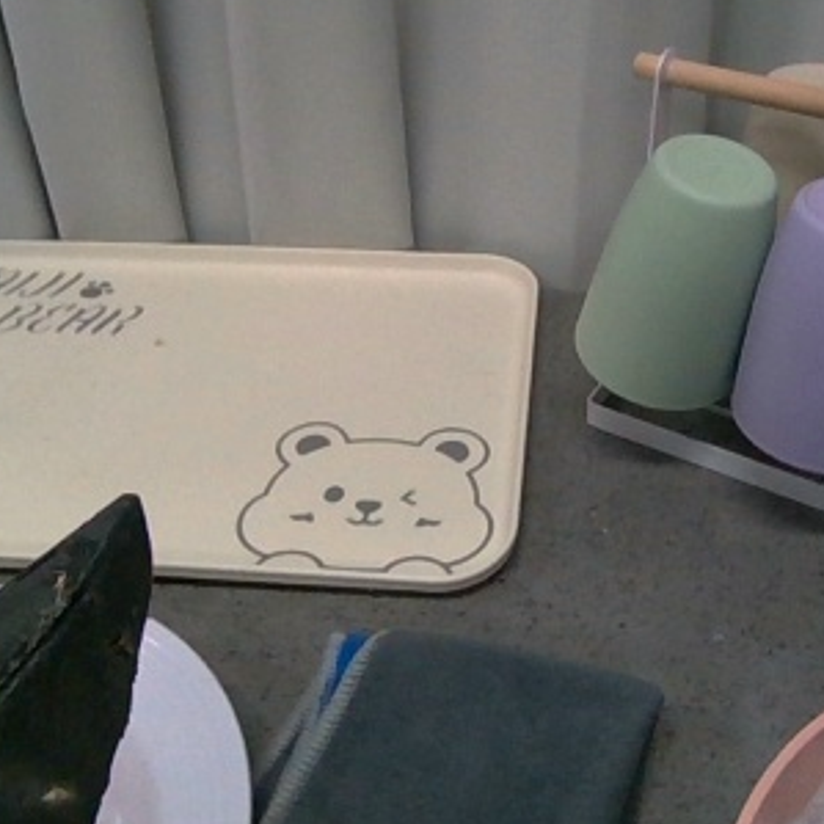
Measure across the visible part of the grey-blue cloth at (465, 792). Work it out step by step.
Actual span ≈ 12.8 cm
Opposite edges: (268, 770), (632, 811)
Apparent span = √((632 - 268)² + (811 - 770)²) = 366 px
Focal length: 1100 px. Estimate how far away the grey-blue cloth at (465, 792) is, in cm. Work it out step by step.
Distance = focal length · actual span / apparent span = 1100 · 12.8 / 366 = 38.5 cm
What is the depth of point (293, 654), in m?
0.44
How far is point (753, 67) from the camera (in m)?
0.64
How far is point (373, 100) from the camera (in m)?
0.63
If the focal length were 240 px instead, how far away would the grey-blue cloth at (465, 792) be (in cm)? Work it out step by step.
Distance = focal length · actual span / apparent span = 240 · 12.8 / 366 = 8.4 cm
